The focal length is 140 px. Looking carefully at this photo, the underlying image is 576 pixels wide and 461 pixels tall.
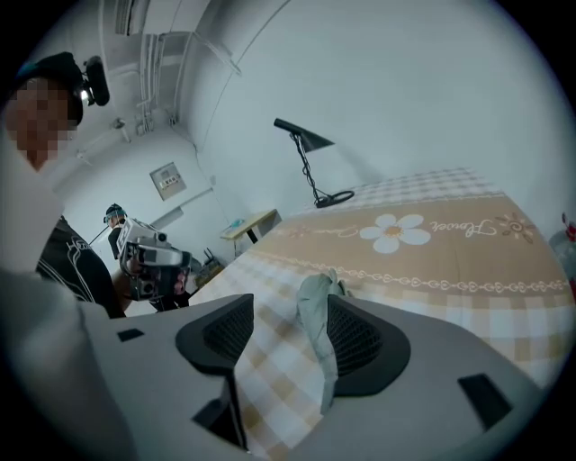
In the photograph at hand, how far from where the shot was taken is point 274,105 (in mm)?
803

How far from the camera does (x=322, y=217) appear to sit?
597 millimetres

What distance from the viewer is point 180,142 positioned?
6.059ft

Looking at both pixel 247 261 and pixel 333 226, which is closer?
pixel 333 226

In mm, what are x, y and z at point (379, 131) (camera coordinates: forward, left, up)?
(527, -463, 496)

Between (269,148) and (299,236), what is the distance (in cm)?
90.4

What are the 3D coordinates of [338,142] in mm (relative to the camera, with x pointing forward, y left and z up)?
(694, -298, 511)

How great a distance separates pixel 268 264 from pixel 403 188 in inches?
24.48

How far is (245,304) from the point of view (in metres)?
0.085

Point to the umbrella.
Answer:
(314, 311)

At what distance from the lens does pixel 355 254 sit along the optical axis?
12.22 inches

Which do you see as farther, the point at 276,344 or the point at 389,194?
the point at 389,194

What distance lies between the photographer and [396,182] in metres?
0.531

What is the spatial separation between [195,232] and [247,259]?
2.428m

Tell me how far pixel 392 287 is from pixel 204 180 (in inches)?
114.21

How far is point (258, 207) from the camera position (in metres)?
1.578

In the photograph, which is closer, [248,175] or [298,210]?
[298,210]

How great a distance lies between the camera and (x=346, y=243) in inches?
14.21
